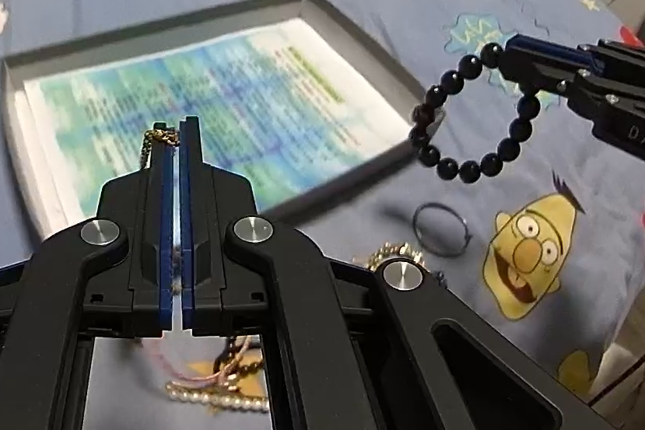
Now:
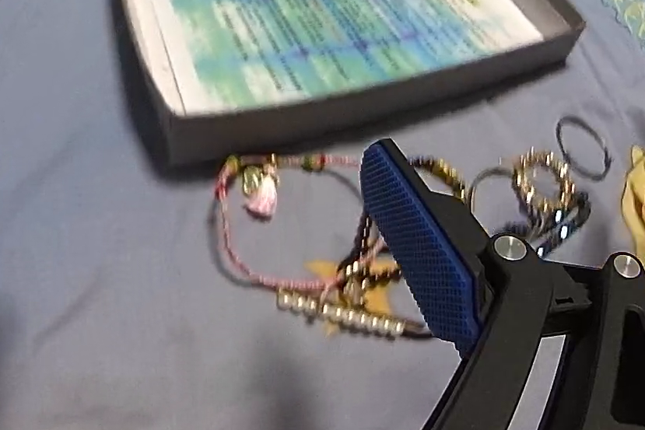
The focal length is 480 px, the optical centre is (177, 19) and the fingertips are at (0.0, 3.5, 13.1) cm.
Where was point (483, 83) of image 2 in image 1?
[343, 188]
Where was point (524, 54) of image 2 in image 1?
[383, 157]
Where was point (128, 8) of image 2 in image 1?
[19, 152]
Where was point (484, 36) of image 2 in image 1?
[346, 135]
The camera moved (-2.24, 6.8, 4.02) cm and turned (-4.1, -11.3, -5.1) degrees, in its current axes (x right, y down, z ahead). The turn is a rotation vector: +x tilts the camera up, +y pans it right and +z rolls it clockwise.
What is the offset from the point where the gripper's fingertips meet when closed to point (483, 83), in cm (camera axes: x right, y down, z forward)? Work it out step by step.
Match in image 1: (343, 188)
Lens distortion: too large to triangulate
Estimated depth: about 23.4 cm
Right of the camera: about 17.6 cm
Down from the camera: about 3.7 cm
Offset = (right, down, depth) - fingertips = (17.6, 3.7, 23.4) - (0.0, 3.5, 13.1) = (17.6, 0.2, 10.3) cm
If I closed now, would that point be between the fingertips? no
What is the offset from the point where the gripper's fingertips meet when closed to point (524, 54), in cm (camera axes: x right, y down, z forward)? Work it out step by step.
Match in image 1: (383, 157)
Lens distortion: too large to triangulate
Estimated depth: about 22.8 cm
Right of the camera: about 20.4 cm
Down from the camera: about 2.0 cm
Offset = (right, down, depth) - fingertips = (20.4, 2.0, 22.8) - (0.0, 3.5, 13.1) = (20.4, -1.5, 9.7) cm
If I closed now, would that point be between the fingertips? no
